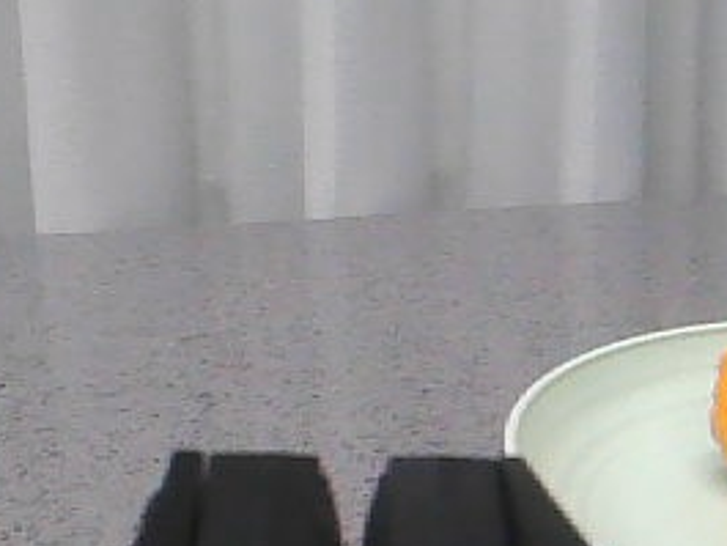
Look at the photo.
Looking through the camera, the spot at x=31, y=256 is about 68.7 cm away.
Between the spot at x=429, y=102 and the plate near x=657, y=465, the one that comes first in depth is the plate near x=657, y=465.
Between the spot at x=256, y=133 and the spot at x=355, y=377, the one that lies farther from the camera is the spot at x=256, y=133.
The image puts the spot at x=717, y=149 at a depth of 75.0 cm.
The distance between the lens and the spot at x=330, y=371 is 50.1 cm.
